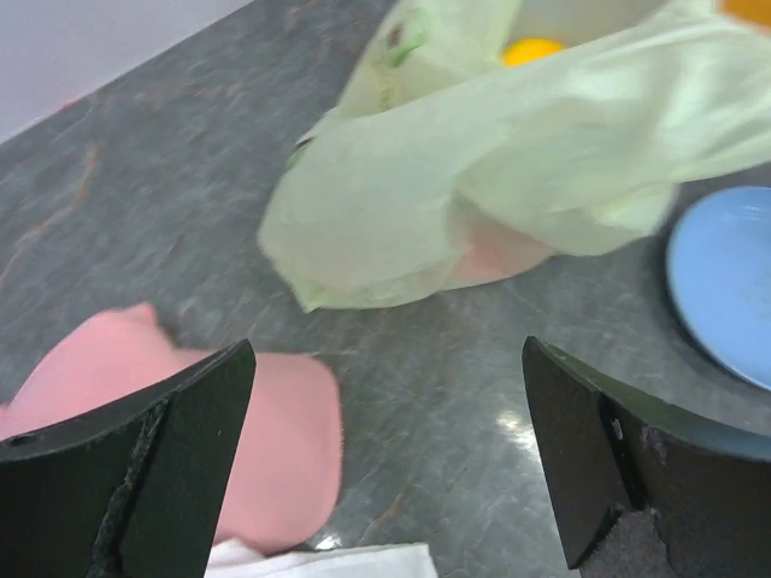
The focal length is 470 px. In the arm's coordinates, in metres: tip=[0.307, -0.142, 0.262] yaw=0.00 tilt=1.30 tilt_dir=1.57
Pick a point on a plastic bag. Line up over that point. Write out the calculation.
Plastic bag: pixel (455, 169)
Going straight down, the gripper lands at: (400, 440)
Offset right in the image ≈ 0.032 m
Offset up in the image ≈ 0.104 m
Image right, in the arm's axes = (cos(yaw), sin(yaw)) = (cos(0.00), sin(0.00)) = (1.000, 0.000)
Image up, in the arm's axes = (-sin(yaw), cos(yaw)) = (0.000, 1.000)
Move = offset right × image right + offset up × image up = 0.032 × (1.000, 0.000) + 0.104 × (0.000, 1.000) = (0.032, 0.104) m
New position = tip + move = (0.307, -0.142) + (0.032, 0.104) = (0.339, -0.038) m
Distance to move = √(0.032² + 0.104²) = 0.109 m
Lined up before moving (within 0.02 m)? 0.109 ≥ 0.02, so no
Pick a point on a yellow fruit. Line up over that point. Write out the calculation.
Yellow fruit: pixel (523, 51)
Going straight down, the gripper lands at: (400, 440)
Offset right in the image ≈ 0.112 m
Offset up in the image ≈ 0.310 m
Image right, in the arm's axes = (cos(yaw), sin(yaw)) = (cos(0.00), sin(0.00)) = (1.000, 0.000)
Image up, in the arm's axes = (-sin(yaw), cos(yaw)) = (0.000, 1.000)
Move = offset right × image right + offset up × image up = 0.112 × (1.000, 0.000) + 0.310 × (0.000, 1.000) = (0.112, 0.310) m
New position = tip + move = (0.307, -0.142) + (0.112, 0.310) = (0.419, 0.168) m
Distance to move = √(0.112² + 0.310²) = 0.330 m
Lined up before moving (within 0.02 m)? 0.330 ≥ 0.02, so no
